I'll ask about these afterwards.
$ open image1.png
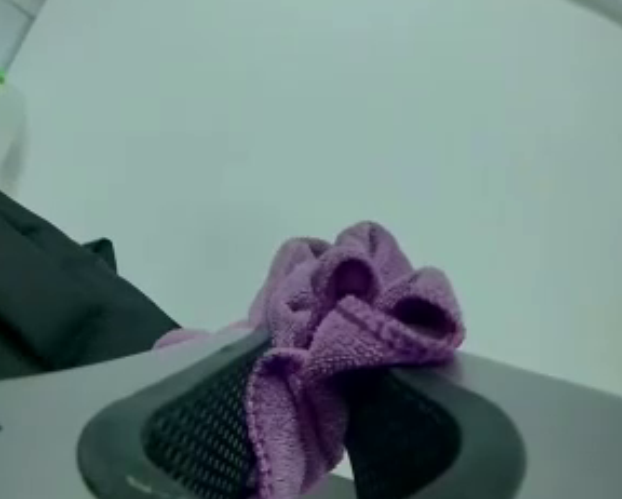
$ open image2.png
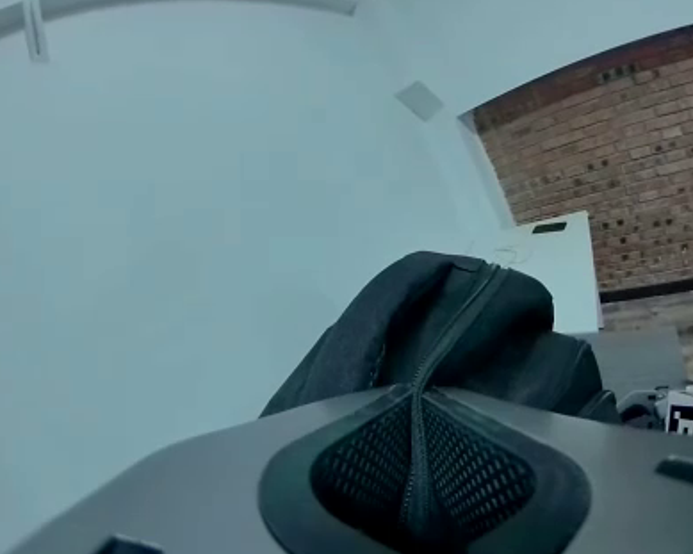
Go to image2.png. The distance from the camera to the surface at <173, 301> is 53.1cm.
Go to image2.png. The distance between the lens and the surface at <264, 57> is 70.4cm.
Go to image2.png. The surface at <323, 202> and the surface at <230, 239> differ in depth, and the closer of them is the surface at <230, 239>.
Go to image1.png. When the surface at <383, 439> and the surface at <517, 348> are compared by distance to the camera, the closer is the surface at <383, 439>.
